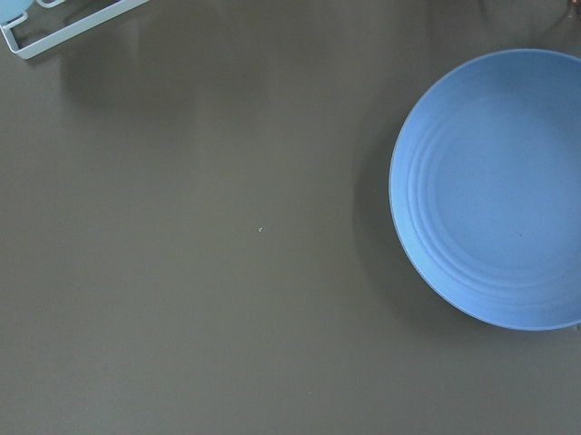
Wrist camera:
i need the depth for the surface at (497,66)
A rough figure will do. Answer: 36 centimeters.
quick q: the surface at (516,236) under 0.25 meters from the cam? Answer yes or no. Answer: No.
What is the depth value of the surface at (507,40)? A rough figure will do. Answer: 36 centimeters.
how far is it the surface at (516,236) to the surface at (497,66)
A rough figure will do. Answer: 15 centimeters.
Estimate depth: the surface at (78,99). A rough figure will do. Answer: 37 centimeters.
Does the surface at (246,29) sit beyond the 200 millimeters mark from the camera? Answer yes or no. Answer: Yes.
